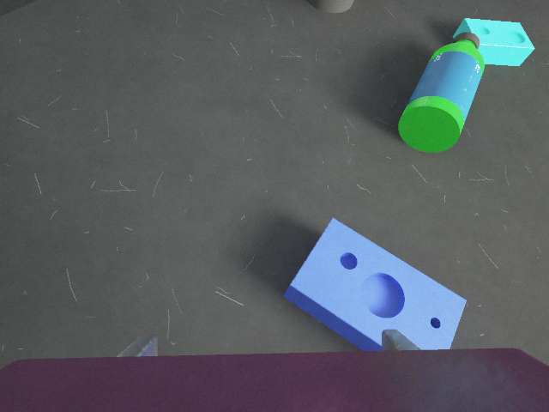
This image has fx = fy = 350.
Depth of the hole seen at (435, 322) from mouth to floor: 9 mm
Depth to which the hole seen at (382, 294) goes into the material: 8 mm
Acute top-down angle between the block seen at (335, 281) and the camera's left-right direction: 33 deg
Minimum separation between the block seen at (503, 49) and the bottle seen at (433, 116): 14 mm
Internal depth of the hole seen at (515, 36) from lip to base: 4 mm
